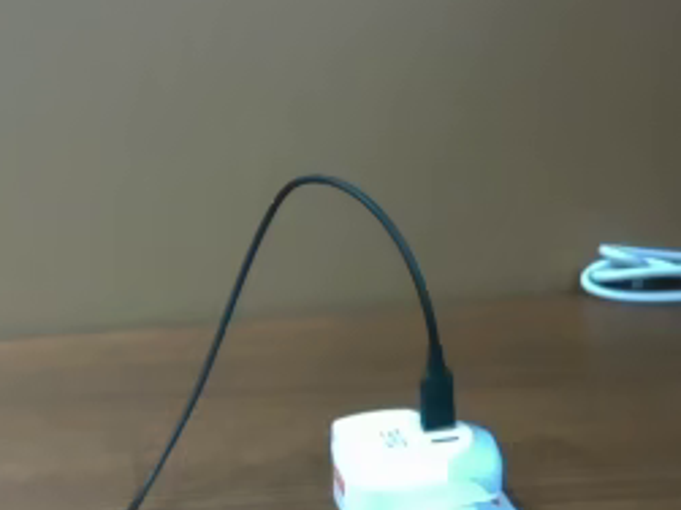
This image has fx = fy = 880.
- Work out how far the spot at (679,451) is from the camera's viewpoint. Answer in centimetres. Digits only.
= 46.6
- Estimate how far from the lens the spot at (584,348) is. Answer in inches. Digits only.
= 22.9
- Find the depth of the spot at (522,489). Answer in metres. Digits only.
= 0.436
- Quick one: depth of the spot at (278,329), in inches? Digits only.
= 24.1
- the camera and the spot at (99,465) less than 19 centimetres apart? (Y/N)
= N
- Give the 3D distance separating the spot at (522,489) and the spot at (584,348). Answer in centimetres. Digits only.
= 16.9
